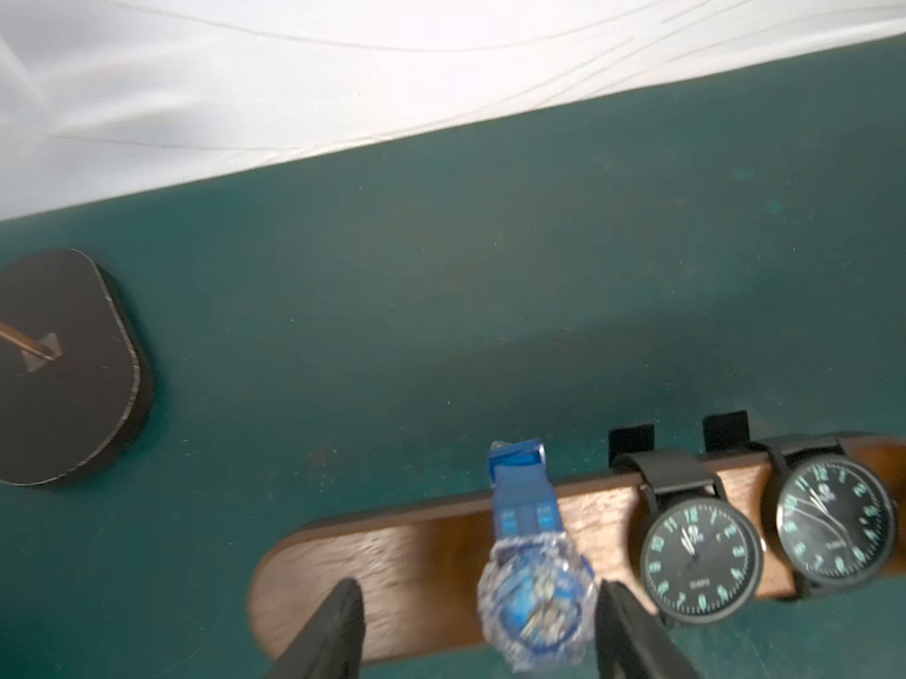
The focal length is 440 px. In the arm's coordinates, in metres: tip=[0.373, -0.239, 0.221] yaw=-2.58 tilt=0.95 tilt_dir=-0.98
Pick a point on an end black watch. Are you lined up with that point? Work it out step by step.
End black watch: at (835, 522)
Spot straight below the gripper: (486, 606)
Offset right in the image: about 0.115 m
Offset up in the image: about 0.022 m
Image right, in the arm's axes = (cos(yaw), sin(yaw)) = (cos(-2.58), sin(-2.58)) = (-0.846, -0.533)
Image up, in the arm's axes = (-sin(yaw), cos(yaw)) = (0.533, -0.846)
Move = offset right * image right + offset up * image up = 0.115 * (-0.846, -0.533) + 0.022 * (0.533, -0.846) = (-0.086, -0.080) m
Target = tip + move = (0.373, -0.239) + (-0.086, -0.080) = (0.287, -0.319) m
Length of the move = sqrt((-0.086)^2 + (-0.080)^2) = 0.117 m
Lined up (within 0.02 m)? 0.117 >= 0.02, so no
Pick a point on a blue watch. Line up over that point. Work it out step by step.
Blue watch: at (539, 607)
Spot straight below the gripper: (486, 606)
Offset right in the image: about 0.017 m
Offset up in the image: about 0.000 m
Image right, in the arm's axes = (cos(yaw), sin(yaw)) = (cos(-2.58), sin(-2.58)) = (-0.846, -0.533)
Image up, in the arm's axes = (-sin(yaw), cos(yaw)) = (0.533, -0.846)
Move = offset right * image right + offset up * image up = 0.017 * (-0.846, -0.533) + 0.000 * (0.533, -0.846) = (-0.014, -0.009) m
Target = tip + move = (0.373, -0.239) + (-0.014, -0.009) = (0.359, -0.248) m
Length of the move = sqrt((-0.014)^2 + (-0.009)^2) = 0.017 m
Lined up before the move (within 0.02 m)? 0.017 < 0.02, so yes
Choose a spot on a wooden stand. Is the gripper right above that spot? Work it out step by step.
Wooden stand: at (402, 566)
Spot straight below the gripper: (486, 606)
Offset right in the image: about -0.029 m
Offset up in the image: about 0.011 m
Image right, in the arm's axes = (cos(yaw), sin(yaw)) = (cos(-2.58), sin(-2.58)) = (-0.846, -0.533)
Image up, in the arm's axes = (-sin(yaw), cos(yaw)) = (0.533, -0.846)
Move = offset right * image right + offset up * image up = -0.029 * (-0.846, -0.533) + 0.011 * (0.533, -0.846) = (0.030, 0.006) m
Target = tip + move = (0.373, -0.239) + (0.030, 0.006) = (0.403, -0.233) m
Length of the move = sqrt(0.030^2 + 0.006^2) = 0.031 m
Lined up (within 0.02 m)? 0.031 >= 0.02, so no
